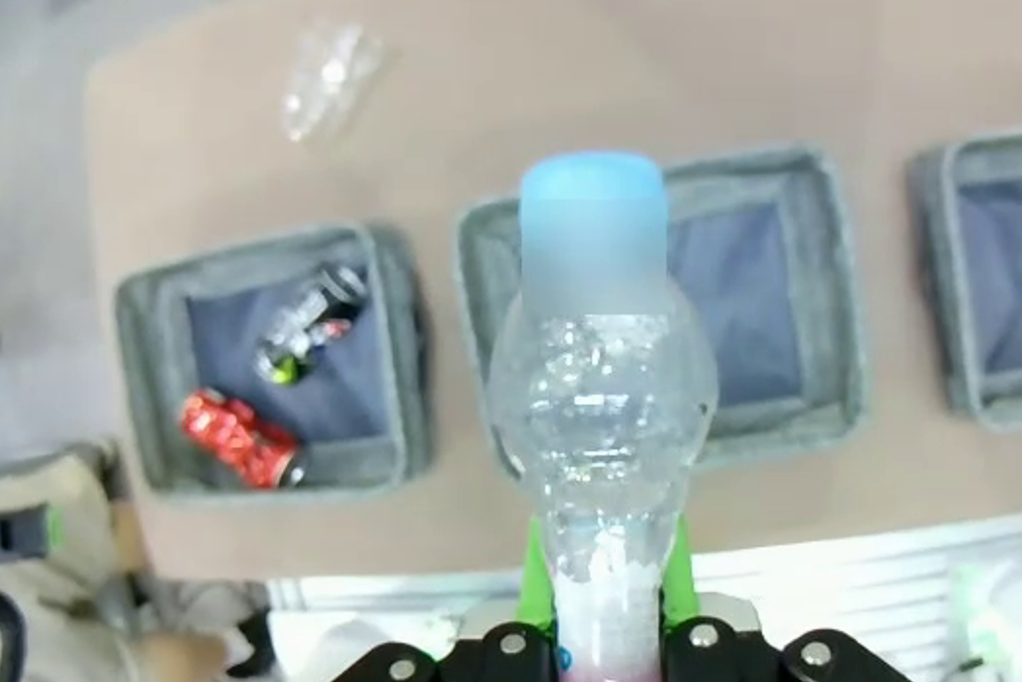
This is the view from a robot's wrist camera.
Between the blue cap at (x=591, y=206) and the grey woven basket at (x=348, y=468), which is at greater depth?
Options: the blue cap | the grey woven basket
the grey woven basket
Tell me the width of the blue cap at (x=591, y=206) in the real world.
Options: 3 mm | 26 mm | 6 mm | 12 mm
26 mm
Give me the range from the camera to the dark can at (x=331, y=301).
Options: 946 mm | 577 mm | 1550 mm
577 mm
